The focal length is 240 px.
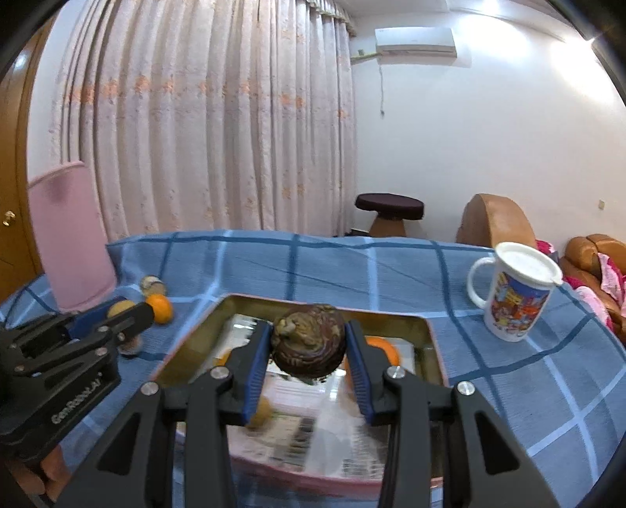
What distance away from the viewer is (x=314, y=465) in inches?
4.71

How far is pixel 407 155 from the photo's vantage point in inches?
80.95

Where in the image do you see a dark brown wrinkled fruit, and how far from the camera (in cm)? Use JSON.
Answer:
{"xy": [308, 339], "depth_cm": 10.4}

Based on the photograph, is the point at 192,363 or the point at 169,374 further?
the point at 192,363

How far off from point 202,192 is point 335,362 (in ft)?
4.10

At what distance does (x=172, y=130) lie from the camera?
896 mm

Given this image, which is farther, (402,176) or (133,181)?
(402,176)

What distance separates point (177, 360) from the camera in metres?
0.16

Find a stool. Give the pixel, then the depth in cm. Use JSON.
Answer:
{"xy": [389, 211], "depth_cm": 184.4}

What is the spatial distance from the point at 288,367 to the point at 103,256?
15.19 inches

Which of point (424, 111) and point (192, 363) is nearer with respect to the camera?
point (192, 363)

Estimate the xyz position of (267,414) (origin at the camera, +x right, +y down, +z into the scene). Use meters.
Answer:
(-0.027, 0.104, 0.146)

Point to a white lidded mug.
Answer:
(512, 290)

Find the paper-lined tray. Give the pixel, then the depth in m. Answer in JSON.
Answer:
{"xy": [422, 326], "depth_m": 0.194}

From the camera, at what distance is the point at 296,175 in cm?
170.0

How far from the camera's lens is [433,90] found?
1.57 meters

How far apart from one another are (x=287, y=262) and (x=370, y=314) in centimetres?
14.7

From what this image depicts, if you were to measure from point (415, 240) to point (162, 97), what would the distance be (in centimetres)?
122.2

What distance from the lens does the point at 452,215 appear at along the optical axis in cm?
202.4

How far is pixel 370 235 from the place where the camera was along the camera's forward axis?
2.08m

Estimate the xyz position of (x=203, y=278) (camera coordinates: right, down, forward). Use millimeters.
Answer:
(-146, 15, 320)
